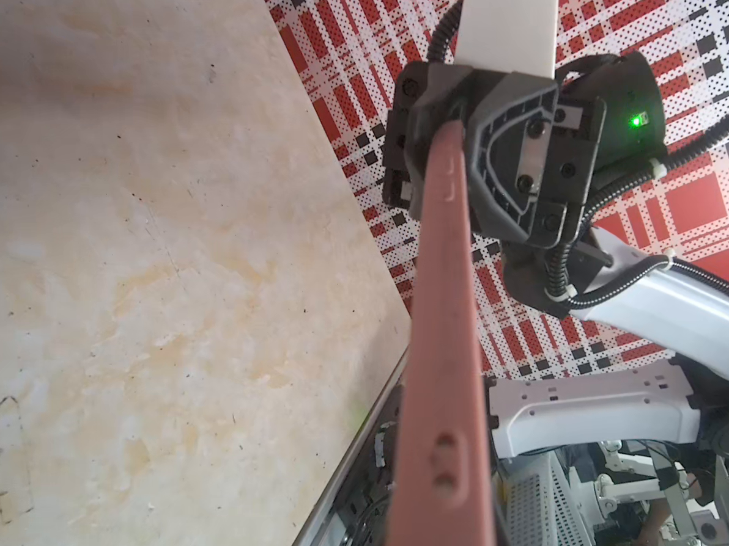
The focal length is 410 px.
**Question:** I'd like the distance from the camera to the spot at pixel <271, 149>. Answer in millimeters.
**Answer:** Roughly 527 mm

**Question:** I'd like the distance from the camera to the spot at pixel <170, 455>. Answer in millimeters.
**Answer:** Roughly 310 mm

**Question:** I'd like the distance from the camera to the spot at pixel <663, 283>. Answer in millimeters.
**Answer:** Roughly 280 mm

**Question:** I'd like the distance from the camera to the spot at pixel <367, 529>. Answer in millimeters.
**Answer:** Roughly 78 mm

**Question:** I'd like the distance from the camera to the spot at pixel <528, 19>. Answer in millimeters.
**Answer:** Roughly 167 mm

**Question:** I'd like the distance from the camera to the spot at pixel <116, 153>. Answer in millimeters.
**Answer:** Roughly 357 mm

